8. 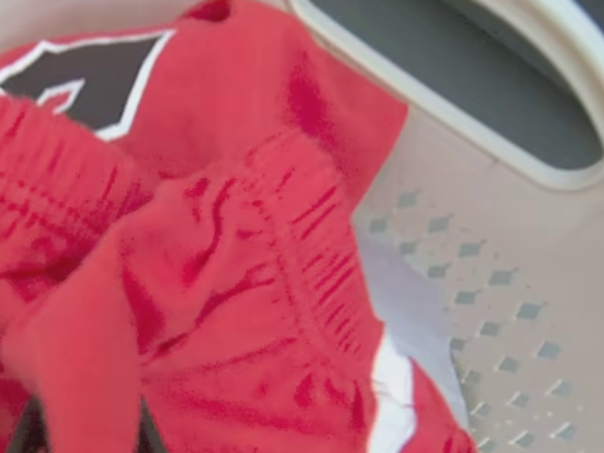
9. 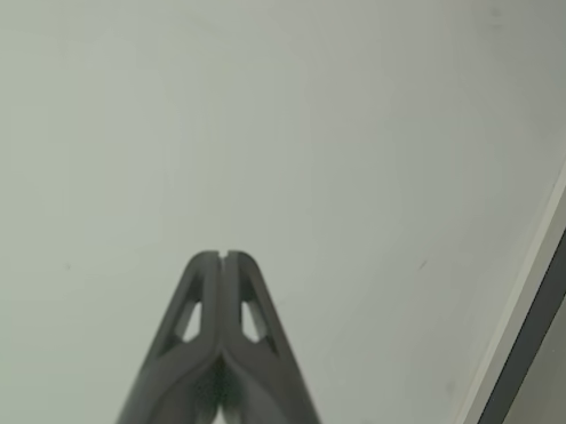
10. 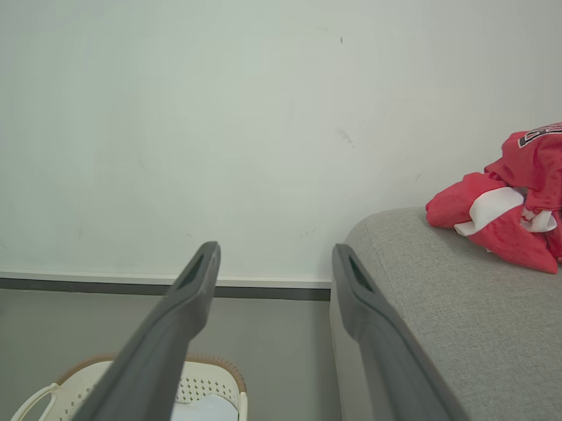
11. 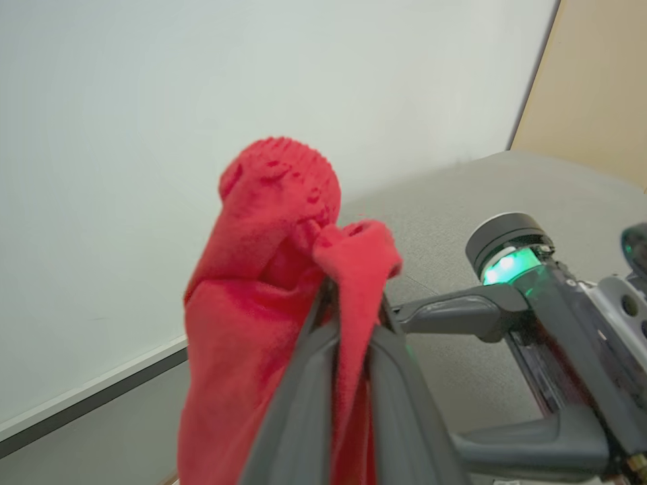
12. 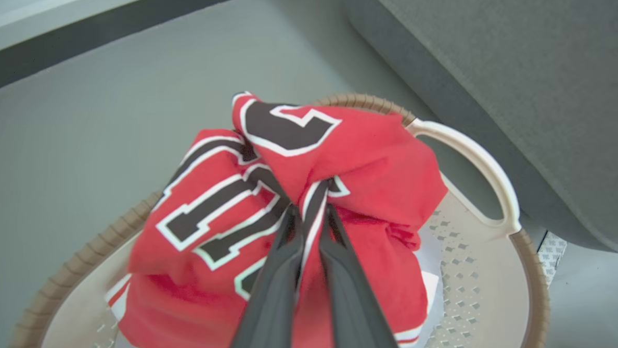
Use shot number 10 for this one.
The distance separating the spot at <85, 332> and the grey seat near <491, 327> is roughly 0.812 metres.
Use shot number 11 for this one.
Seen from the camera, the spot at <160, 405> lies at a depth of 0.669 metres.
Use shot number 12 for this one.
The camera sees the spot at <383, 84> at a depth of 0.416 metres.
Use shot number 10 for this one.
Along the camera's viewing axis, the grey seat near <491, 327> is 0.242 metres out.
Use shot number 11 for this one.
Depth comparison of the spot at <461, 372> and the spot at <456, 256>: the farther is the spot at <456, 256>.
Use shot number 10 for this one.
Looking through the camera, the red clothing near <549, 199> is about 0.280 metres away.
